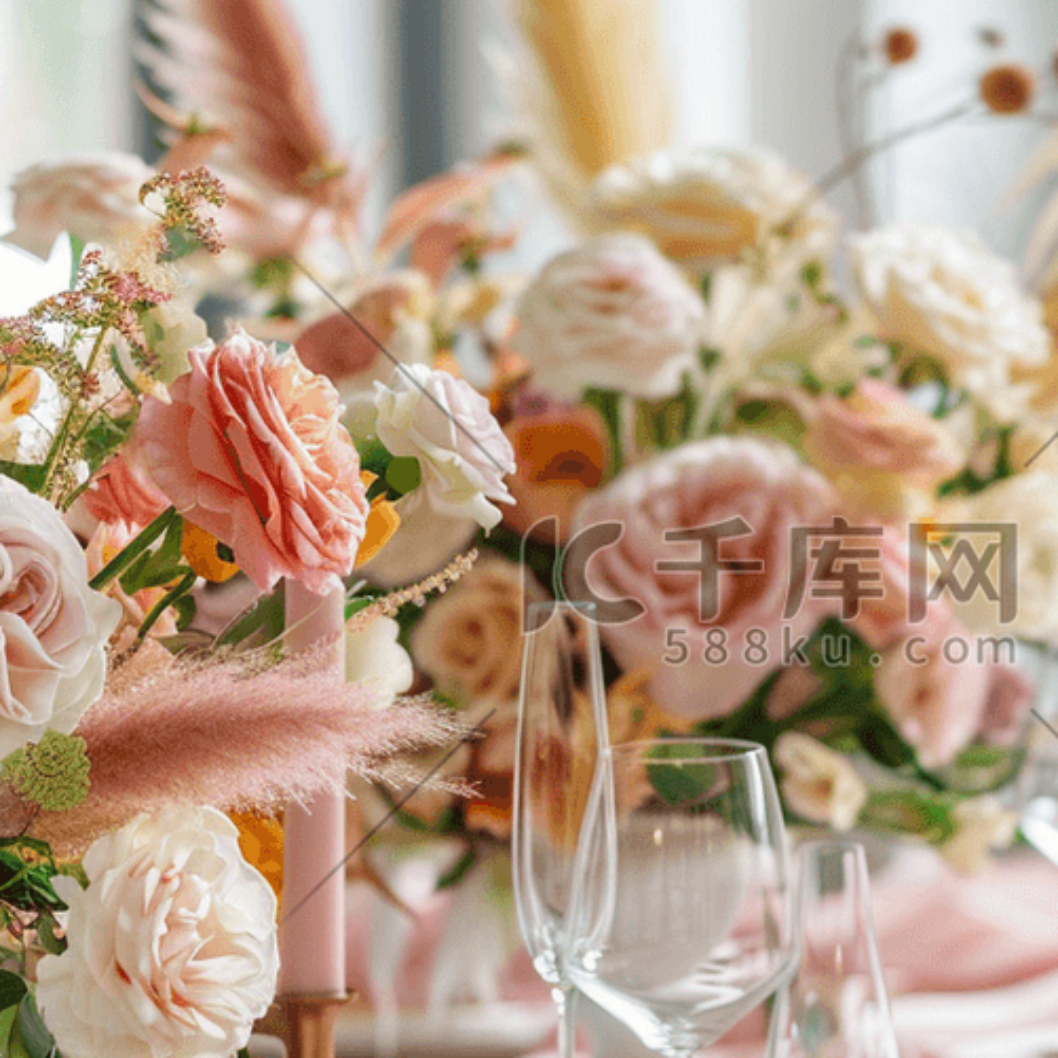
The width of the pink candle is 0.03 m.
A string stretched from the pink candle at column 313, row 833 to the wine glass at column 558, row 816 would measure 0.15 m.
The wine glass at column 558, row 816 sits 1.60 m from the camera.
